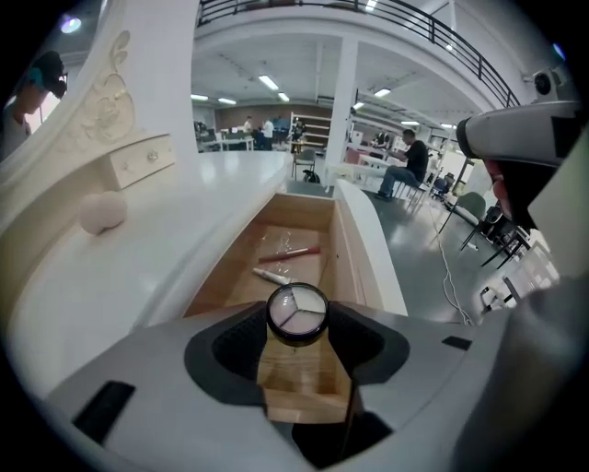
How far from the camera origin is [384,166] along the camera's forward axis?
240.4cm

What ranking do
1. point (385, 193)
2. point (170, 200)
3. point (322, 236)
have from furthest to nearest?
point (385, 193) > point (322, 236) > point (170, 200)

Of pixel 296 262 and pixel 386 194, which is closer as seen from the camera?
pixel 296 262

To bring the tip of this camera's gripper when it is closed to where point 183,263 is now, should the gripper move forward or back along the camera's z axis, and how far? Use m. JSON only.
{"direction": "back", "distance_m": 0.040}

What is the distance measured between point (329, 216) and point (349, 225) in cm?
10.5

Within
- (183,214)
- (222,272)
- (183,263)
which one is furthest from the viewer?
(222,272)

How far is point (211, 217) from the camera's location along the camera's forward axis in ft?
0.338

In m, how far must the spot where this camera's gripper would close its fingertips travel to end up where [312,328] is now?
0.029

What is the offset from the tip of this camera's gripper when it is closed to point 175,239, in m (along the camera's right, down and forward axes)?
(-0.092, -0.050, -0.030)

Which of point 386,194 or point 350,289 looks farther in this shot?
point 386,194

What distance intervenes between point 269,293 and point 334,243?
5.60 inches

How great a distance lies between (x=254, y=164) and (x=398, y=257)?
1435 millimetres

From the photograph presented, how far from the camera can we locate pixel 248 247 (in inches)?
10.54

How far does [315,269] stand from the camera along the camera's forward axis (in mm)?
234

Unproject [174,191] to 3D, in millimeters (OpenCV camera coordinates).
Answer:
(-160, -57, 146)

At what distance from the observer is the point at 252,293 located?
0.196m

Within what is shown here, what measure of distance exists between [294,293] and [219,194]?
12.5 cm

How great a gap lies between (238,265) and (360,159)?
150.49 inches

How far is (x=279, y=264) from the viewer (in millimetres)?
241

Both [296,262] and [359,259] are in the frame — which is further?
[296,262]

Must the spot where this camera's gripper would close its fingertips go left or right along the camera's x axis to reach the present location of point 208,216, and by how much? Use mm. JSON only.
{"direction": "left", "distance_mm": 80}

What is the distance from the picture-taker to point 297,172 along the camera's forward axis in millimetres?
3052

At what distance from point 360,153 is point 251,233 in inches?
149.05

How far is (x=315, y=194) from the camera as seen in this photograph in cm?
202.6

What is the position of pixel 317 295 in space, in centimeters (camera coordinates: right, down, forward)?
(1.7, 4.6, 9.8)

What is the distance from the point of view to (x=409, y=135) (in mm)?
1470

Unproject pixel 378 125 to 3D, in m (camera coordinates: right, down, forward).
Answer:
(1.339, -1.740, 1.692)
